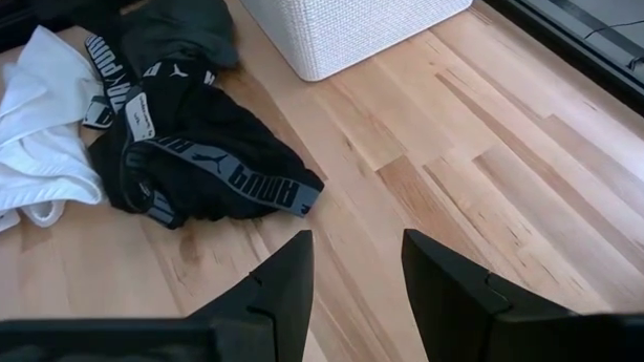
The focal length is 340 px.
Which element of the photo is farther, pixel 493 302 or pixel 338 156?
pixel 338 156

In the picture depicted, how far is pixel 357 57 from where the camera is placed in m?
0.414

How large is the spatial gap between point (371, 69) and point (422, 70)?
0.201 feet

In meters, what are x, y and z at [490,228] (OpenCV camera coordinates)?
(0.159, 0.045, 0.317)

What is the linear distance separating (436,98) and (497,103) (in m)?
0.068

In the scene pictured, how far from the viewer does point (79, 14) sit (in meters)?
0.376

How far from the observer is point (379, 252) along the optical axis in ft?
1.037

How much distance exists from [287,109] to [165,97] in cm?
13.2

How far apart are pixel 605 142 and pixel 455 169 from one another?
16.2 cm

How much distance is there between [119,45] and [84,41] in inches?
4.30

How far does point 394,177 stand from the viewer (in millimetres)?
350

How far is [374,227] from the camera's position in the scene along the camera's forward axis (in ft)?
1.076

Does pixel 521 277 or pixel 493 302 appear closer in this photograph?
pixel 493 302

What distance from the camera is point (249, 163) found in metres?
0.345

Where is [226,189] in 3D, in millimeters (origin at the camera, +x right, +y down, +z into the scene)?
(-90, 8, 323)

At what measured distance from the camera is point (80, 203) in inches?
14.57

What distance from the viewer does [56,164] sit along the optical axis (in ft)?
1.176

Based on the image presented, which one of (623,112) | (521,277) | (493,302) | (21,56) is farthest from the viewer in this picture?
(21,56)

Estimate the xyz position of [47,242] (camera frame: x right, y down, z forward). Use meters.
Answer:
(-0.282, 0.064, 0.352)

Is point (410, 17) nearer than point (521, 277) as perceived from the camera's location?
No

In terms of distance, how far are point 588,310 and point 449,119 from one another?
0.220 m

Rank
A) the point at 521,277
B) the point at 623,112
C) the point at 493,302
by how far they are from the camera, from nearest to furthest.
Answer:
the point at 493,302, the point at 521,277, the point at 623,112

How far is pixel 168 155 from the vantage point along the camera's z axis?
32.3cm
